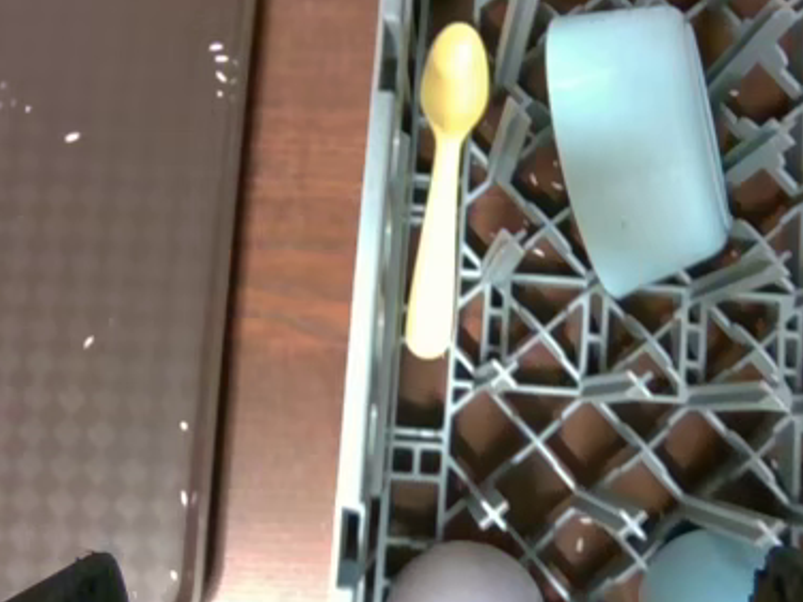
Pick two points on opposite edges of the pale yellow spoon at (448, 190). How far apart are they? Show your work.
Actual size ≈ 15.9 cm
Edges: (438, 356), (459, 24)
Size in pixels = √((459 − 438)² + (356 − 24)²) = 333 px
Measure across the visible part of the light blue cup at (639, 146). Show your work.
Actual size ≈ 5.8 cm
Edges: (559, 163), (714, 132)
Size in pixels = √((714 − 559)² + (163 − 132)²) = 158 px
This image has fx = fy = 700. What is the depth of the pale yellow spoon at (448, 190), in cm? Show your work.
Depth = focal length × actual size ÷ size in pixels = 700 × 15.9 ÷ 333 = 33.4 cm
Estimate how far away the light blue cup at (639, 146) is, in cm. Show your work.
Depth = focal length × actual size ÷ size in pixels = 700 × 5.8 ÷ 158 = 25.7 cm
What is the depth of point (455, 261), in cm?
34.2
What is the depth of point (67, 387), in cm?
35.3
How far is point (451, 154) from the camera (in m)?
0.334
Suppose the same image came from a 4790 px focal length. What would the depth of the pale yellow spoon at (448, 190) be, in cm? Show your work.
Depth = focal length × actual size ÷ size in pixels = 4790 × 15.9 ÷ 333 = 228.7 cm
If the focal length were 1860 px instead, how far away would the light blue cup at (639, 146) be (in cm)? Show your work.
Depth = focal length × actual size ÷ size in pixels = 1860 × 5.8 ÷ 158 = 68.3 cm
